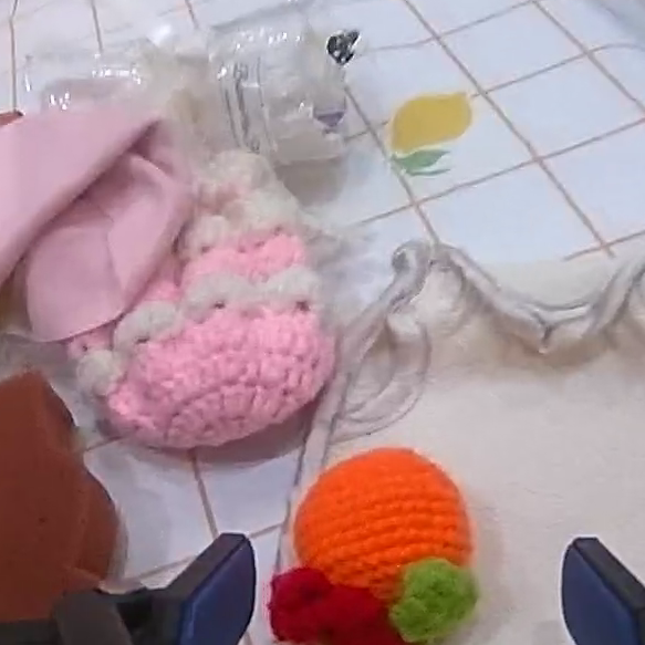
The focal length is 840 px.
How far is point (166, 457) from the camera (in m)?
0.24
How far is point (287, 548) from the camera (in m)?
0.22
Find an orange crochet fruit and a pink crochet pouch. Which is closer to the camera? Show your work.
Orange crochet fruit: pixel (377, 512), depth ≈ 18.4 cm
Pink crochet pouch: pixel (224, 347), depth ≈ 22.3 cm
Comparison: 18.4 < 22.3
Closer: orange crochet fruit
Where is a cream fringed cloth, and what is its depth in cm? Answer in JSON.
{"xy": [586, 397], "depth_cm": 23.3}
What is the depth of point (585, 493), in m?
0.22
